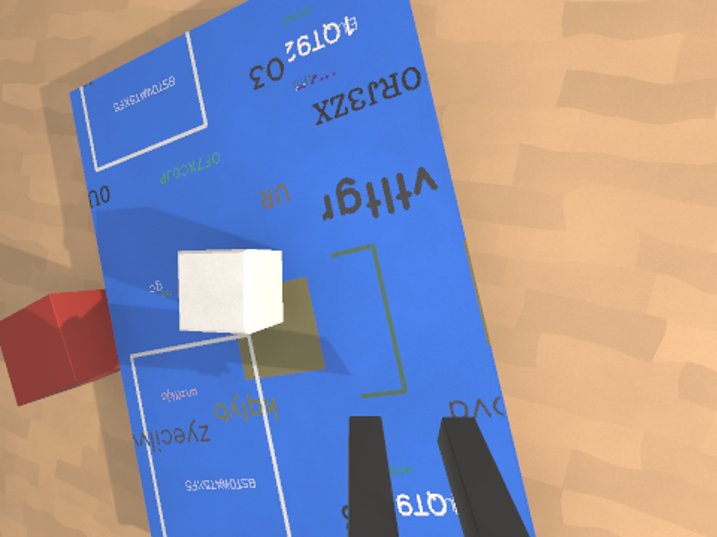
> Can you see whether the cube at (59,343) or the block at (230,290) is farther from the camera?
The cube.
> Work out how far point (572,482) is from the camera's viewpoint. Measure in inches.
Estimated at 6.0 inches.
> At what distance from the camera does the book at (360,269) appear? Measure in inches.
The depth is 5.9 inches.
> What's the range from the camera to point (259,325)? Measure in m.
The camera is 0.137 metres from point (259,325).
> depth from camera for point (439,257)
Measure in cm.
It's about 14.2 centimetres away.
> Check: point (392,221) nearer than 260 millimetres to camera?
Yes.
